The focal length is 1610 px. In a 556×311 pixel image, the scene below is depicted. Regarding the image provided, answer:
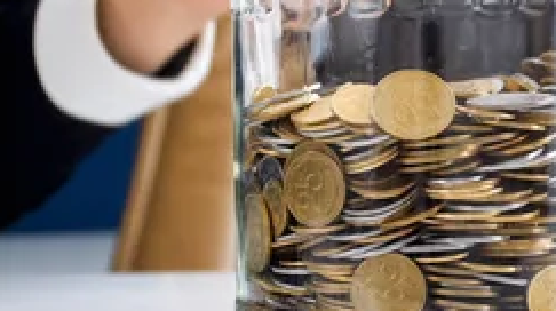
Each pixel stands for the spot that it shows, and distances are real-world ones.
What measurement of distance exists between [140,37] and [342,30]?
486 millimetres

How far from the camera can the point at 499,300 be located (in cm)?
33

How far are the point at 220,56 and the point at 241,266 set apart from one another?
72 cm

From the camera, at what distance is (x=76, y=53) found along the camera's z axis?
85cm

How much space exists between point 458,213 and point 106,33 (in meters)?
0.54

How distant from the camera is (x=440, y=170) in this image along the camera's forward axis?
32 centimetres

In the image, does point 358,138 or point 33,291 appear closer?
point 358,138

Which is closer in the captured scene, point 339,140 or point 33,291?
point 339,140

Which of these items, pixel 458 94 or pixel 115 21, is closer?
pixel 458 94

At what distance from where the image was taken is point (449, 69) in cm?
33

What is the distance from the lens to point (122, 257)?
3.60 ft

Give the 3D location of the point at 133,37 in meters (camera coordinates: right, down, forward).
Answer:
(-0.07, -0.06, 0.83)

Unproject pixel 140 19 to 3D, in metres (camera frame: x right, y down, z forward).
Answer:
(-0.07, -0.07, 0.82)

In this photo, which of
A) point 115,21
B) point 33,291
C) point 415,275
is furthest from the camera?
point 115,21

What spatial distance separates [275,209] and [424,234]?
4 centimetres

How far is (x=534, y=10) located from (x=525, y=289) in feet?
0.21

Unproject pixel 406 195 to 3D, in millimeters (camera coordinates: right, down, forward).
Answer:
(26, 8, 324)

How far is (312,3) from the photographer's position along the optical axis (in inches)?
14.0

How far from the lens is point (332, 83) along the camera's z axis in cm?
34

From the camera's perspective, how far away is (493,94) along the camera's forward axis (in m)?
0.33

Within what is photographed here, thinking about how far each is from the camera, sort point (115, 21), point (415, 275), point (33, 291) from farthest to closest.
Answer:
point (115, 21) → point (33, 291) → point (415, 275)

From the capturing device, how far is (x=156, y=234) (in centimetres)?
110
